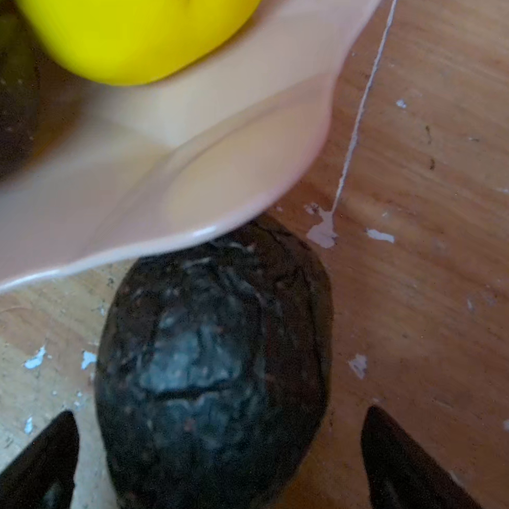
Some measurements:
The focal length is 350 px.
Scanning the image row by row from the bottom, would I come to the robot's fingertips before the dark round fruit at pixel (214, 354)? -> Yes.
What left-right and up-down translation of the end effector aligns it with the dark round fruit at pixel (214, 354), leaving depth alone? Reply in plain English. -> I'd say 0.002 meters left and 0.038 meters up.
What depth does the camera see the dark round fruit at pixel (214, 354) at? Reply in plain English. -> Depth: 0.066 meters.
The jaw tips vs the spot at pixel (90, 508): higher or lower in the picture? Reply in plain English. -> The jaw tips are higher in the picture.
